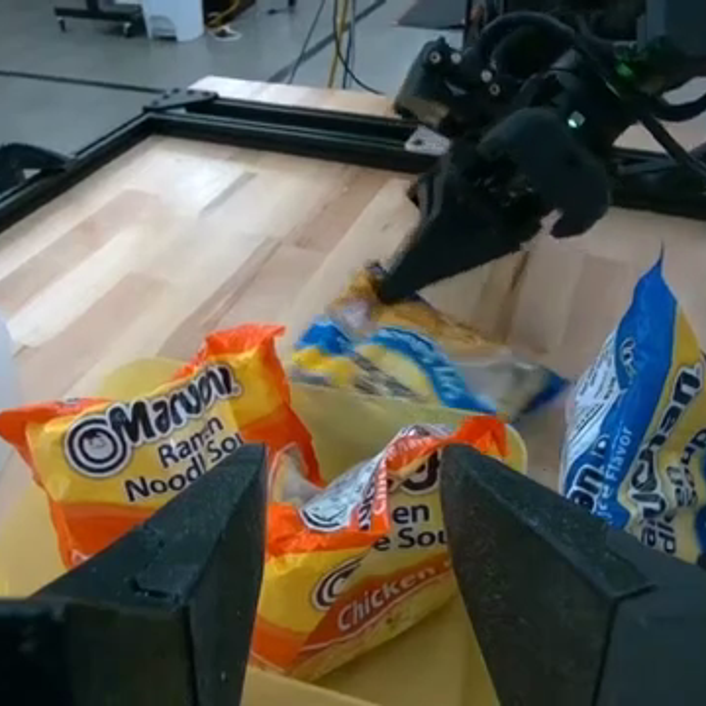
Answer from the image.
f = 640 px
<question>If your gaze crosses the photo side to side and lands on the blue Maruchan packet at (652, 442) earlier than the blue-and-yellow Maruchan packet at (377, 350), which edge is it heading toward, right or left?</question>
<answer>left</answer>
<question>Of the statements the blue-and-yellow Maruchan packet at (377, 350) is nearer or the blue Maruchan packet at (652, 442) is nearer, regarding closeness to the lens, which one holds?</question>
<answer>the blue Maruchan packet is nearer</answer>
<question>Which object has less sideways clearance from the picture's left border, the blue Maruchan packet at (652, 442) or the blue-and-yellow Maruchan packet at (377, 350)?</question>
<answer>the blue-and-yellow Maruchan packet</answer>
